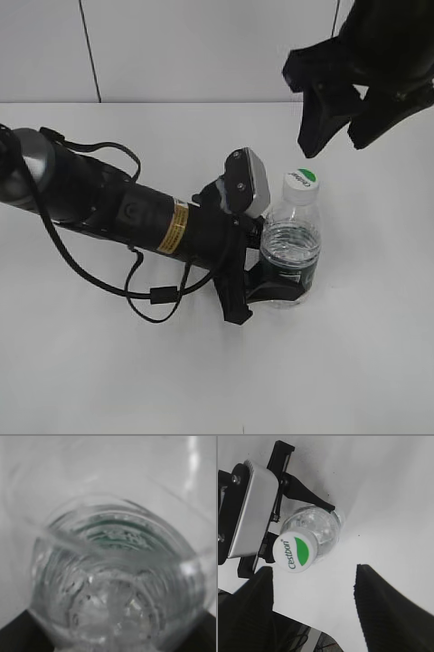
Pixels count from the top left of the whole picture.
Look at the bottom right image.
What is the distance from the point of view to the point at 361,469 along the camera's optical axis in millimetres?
304

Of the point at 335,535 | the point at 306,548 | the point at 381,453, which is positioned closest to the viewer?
the point at 306,548

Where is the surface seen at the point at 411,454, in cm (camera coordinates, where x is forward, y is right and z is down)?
(29.4, 11.2, -11.8)

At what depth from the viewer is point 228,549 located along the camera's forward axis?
0.161m

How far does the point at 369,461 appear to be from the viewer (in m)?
0.301

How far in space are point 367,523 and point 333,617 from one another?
158 mm

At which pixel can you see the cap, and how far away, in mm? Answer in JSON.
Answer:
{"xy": [295, 551], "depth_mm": 156}

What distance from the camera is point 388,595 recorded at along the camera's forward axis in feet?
0.289

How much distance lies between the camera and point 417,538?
1.041ft

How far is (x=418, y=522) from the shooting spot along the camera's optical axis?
312 millimetres

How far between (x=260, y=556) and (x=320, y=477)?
13.9cm

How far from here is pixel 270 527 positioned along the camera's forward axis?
0.335m

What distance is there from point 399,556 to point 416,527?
0.154ft

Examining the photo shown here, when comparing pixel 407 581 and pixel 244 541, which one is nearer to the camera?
pixel 244 541

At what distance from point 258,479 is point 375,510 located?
0.200m

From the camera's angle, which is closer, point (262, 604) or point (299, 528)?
point (262, 604)

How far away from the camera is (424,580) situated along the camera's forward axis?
1.081 ft

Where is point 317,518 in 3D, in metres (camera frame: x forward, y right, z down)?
(0.229, -0.009, -0.027)
